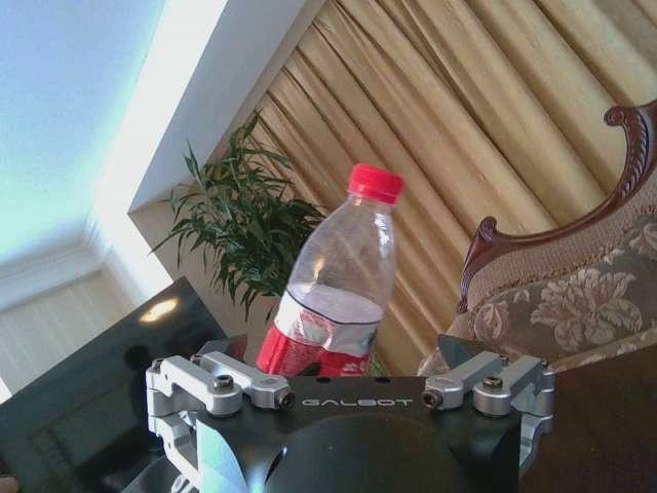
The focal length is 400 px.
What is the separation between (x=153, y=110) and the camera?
7.103 feet

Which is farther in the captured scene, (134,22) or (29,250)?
(29,250)

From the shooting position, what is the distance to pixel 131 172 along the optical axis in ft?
8.218

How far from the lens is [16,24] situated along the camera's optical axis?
137.1 centimetres

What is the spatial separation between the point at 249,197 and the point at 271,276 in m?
0.464

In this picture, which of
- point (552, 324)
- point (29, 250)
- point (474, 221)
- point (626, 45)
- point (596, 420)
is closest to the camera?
point (596, 420)

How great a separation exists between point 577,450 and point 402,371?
2.466 m

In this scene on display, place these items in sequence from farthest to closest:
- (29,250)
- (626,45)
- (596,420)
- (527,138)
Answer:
(29,250) → (527,138) → (626,45) → (596,420)

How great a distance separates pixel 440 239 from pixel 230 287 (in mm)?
1254

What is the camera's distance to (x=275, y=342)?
0.332 m

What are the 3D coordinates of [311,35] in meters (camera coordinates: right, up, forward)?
(-0.074, 1.268, 2.370)

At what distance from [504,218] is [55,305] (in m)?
2.981

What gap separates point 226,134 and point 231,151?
681 millimetres

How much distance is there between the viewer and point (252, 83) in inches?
95.93

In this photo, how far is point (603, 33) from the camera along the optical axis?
1.606 meters

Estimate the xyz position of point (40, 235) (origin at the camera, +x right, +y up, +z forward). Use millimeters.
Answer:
(-1893, 90, 2661)

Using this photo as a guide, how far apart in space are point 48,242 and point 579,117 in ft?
10.830

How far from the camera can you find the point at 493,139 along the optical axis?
200.0cm

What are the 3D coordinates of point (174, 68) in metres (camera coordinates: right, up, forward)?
(-0.740, 0.893, 1.969)

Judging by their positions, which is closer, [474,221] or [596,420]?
[596,420]

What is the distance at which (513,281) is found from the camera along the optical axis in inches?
57.55

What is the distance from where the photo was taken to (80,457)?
1.949m
